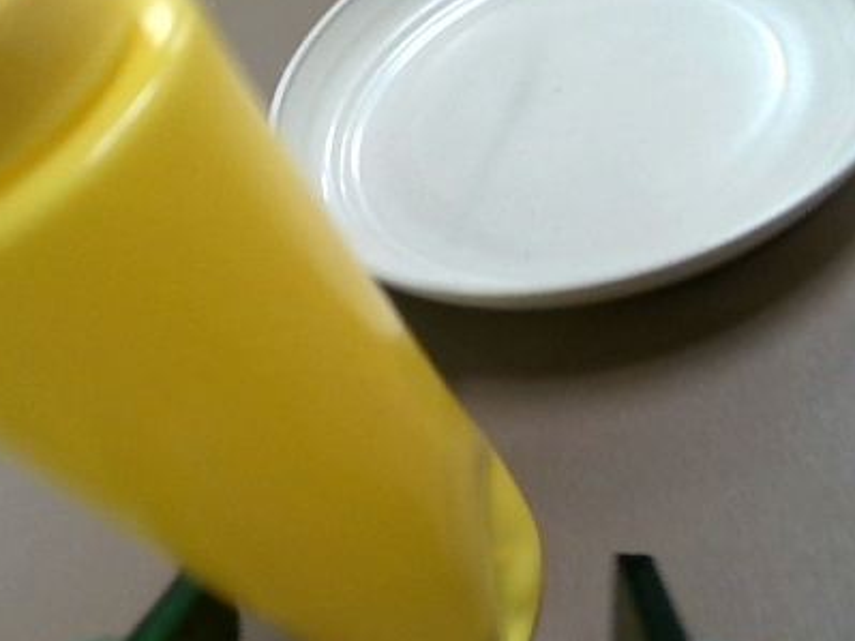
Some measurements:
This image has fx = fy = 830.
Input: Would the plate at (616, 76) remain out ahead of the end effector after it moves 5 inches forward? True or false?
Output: False.
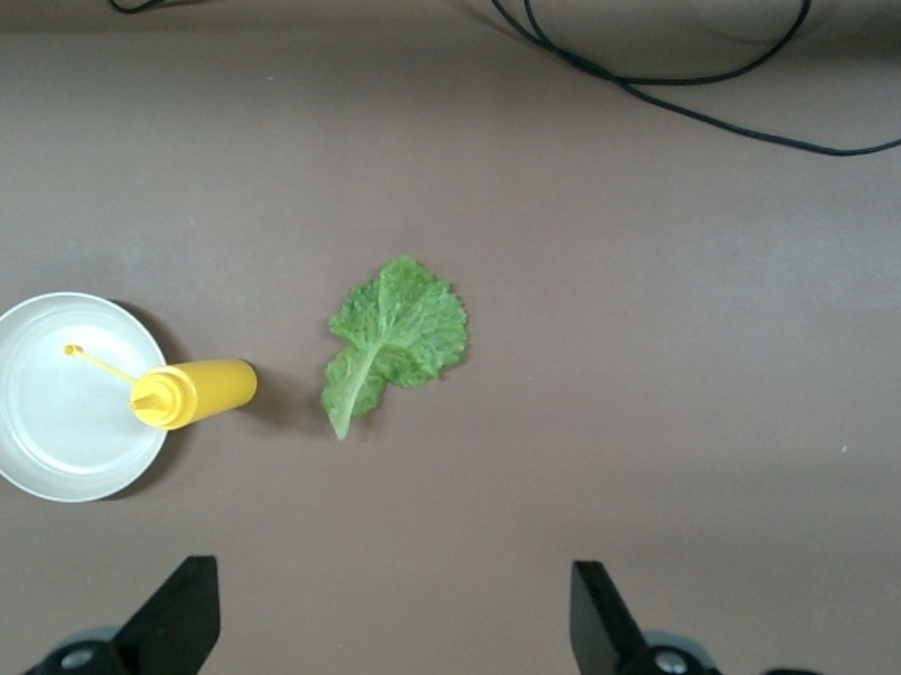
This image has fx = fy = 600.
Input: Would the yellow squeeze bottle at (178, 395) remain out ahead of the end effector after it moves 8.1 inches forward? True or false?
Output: True.
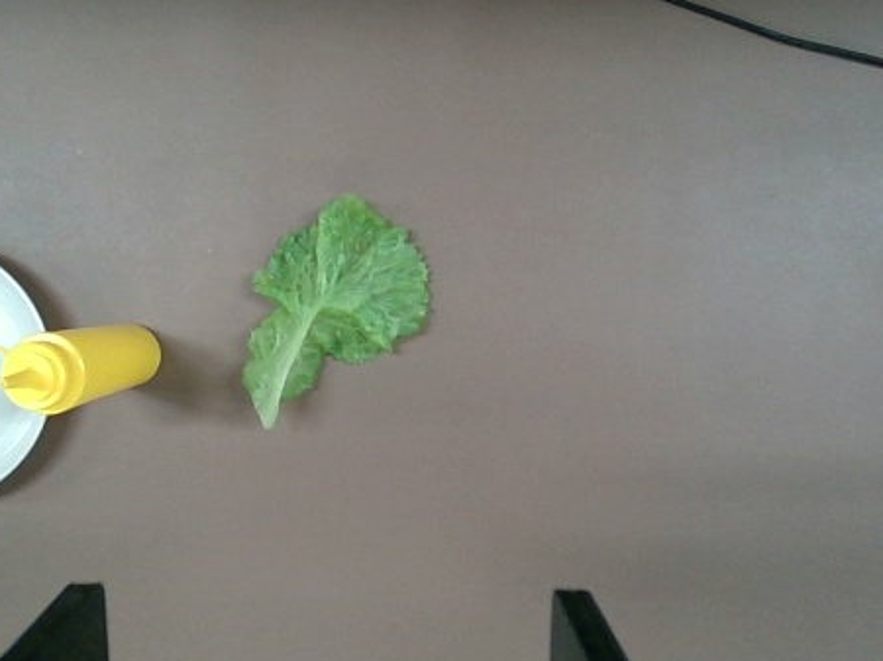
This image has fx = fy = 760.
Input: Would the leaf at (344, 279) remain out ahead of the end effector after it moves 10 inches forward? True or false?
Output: True.
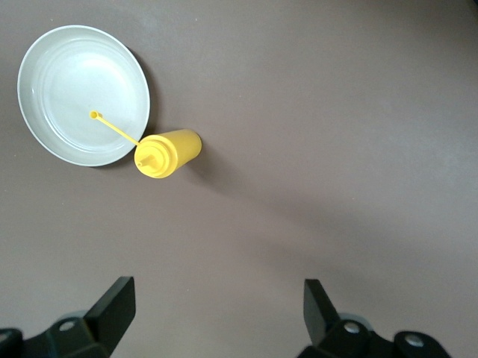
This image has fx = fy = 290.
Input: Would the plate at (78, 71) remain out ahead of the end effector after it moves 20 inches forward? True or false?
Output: False.
